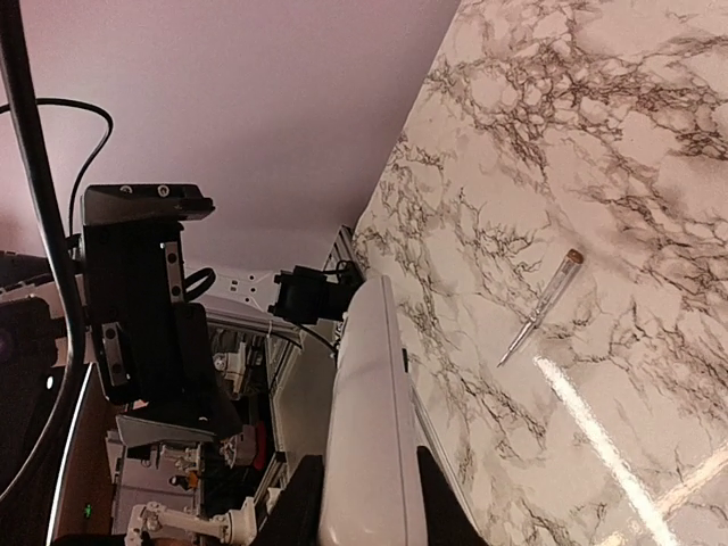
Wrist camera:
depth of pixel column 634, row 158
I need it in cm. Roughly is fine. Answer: 25 centimeters or so.
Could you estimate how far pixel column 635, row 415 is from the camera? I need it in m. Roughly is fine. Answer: It's 0.21 meters away.
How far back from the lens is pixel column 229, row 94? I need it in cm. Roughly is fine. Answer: Roughly 63 centimeters from the viewpoint.
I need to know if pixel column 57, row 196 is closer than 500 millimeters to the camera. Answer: No.
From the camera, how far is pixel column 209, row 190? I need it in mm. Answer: Around 717 millimeters.
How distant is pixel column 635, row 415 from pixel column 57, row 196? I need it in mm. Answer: That's roughly 950 millimeters.
